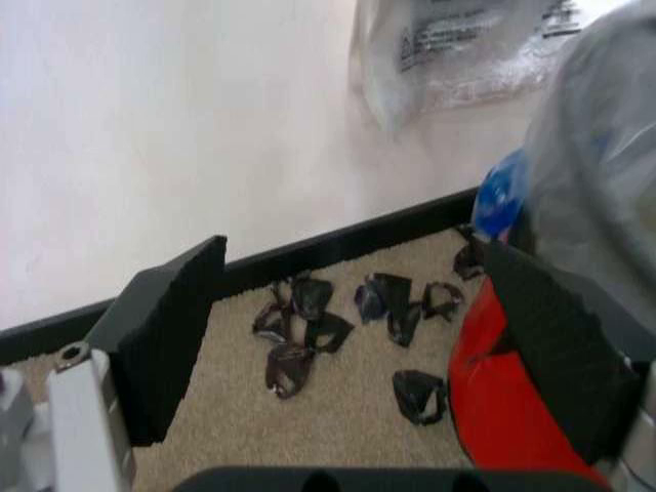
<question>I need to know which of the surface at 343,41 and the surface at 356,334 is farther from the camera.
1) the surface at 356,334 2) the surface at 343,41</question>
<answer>1</answer>
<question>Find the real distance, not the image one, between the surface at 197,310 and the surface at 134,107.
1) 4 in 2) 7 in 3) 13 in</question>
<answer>3</answer>
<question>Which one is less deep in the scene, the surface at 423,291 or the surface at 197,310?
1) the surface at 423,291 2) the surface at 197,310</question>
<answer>2</answer>
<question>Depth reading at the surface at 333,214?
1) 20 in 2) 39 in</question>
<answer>1</answer>
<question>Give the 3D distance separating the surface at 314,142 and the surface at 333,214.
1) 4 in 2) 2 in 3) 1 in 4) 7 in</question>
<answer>1</answer>
